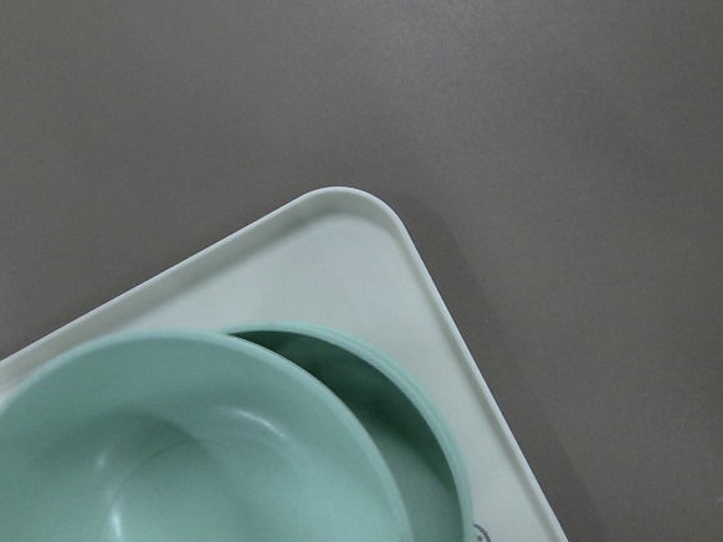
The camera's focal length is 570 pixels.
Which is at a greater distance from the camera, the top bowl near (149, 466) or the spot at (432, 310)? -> The spot at (432, 310)
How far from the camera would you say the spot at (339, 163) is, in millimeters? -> 269 mm
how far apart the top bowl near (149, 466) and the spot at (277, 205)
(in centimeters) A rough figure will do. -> 13 cm
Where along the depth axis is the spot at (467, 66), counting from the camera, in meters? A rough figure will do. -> 0.26 m
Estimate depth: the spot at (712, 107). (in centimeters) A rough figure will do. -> 24 cm
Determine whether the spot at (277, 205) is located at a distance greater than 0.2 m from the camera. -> Yes
